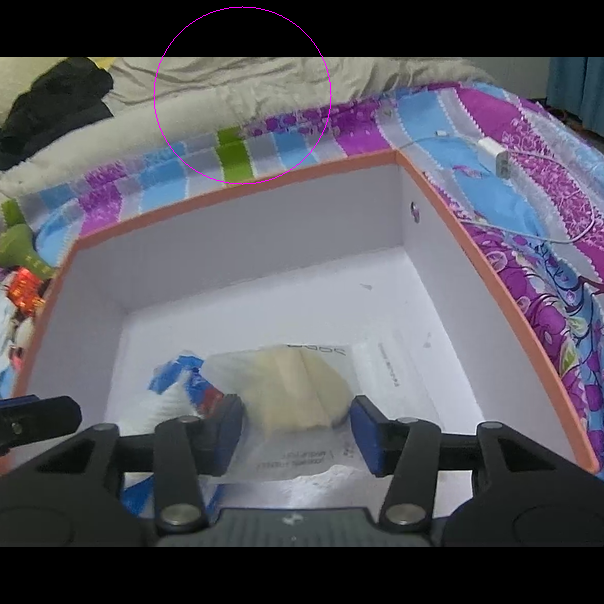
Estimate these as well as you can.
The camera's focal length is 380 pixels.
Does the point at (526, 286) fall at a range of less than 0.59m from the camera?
Yes

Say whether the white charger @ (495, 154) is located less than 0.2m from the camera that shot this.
No

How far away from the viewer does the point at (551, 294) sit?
I'd estimate 0.267m.

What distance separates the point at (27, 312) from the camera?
I'd estimate 0.438m.

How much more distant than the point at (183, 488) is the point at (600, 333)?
Depth difference is 0.183m.

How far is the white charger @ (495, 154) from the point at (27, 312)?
About 0.683m, straight-line.

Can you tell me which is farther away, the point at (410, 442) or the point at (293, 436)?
Farther: the point at (293, 436)

